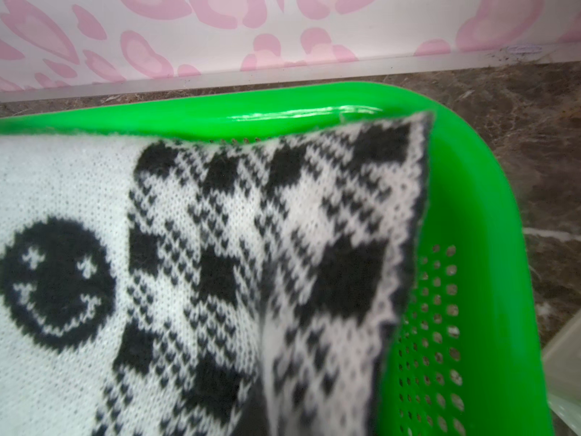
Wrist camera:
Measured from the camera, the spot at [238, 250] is 113 mm away.
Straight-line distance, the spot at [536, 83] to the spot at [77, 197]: 331 mm.
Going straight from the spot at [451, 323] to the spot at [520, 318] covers 23 mm.
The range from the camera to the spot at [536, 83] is 192 mm.
